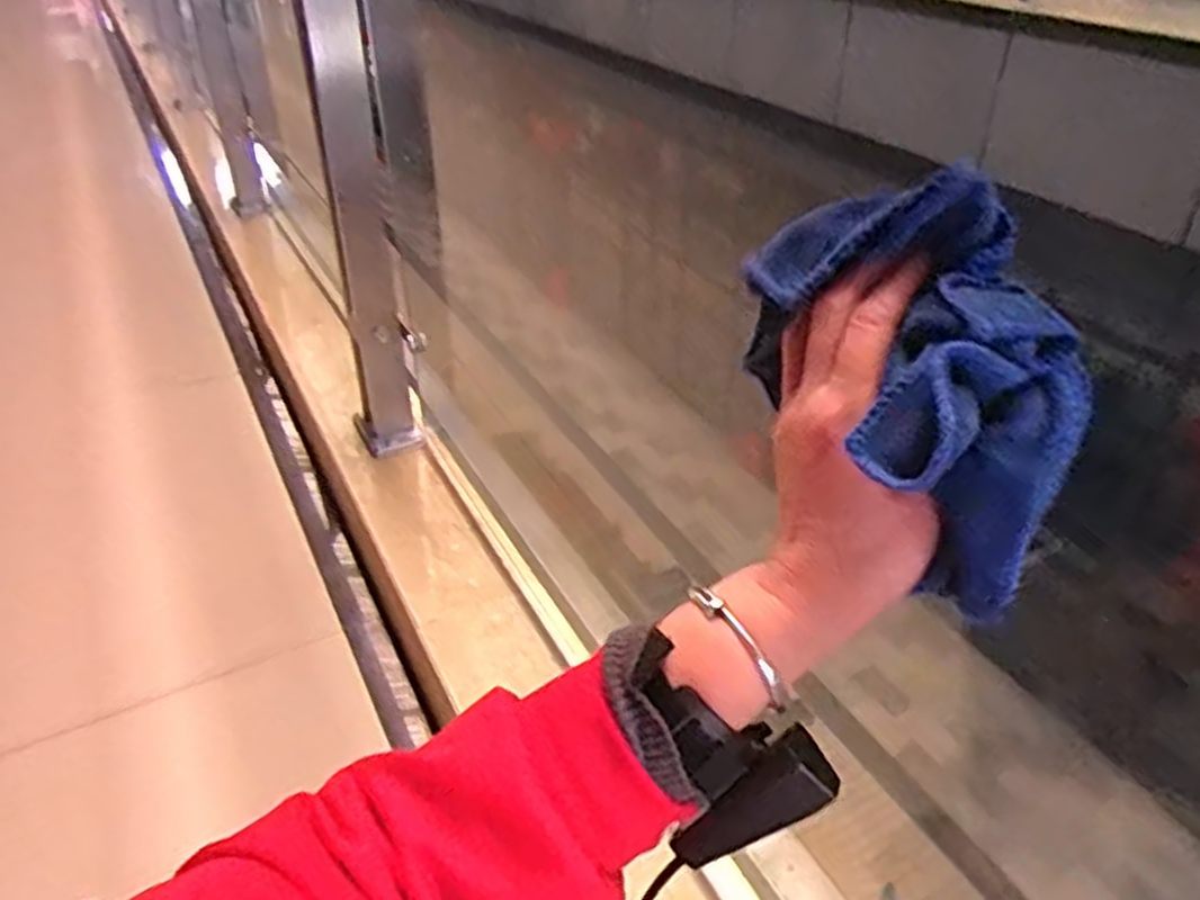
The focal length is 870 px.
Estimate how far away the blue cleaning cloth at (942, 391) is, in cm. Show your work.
Edge pixels: (749, 255), (1013, 598)
Actual size ≈ 16.9 cm
Apparent size = sqrt((1013 - 749)^2 + (598 - 255)^2) = 433 px
Distance = focal length * actual size / apparent size = 870 * 16.9 / 433 = 34.0 cm
